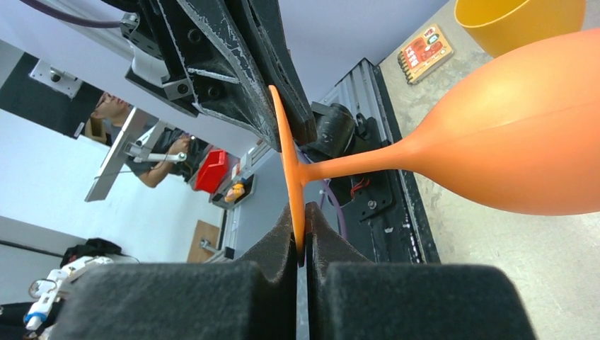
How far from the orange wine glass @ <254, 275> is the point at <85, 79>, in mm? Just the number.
Not in this picture
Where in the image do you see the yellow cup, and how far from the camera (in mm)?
<520, 21>, 232 mm
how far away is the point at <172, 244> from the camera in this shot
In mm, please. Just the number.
2846
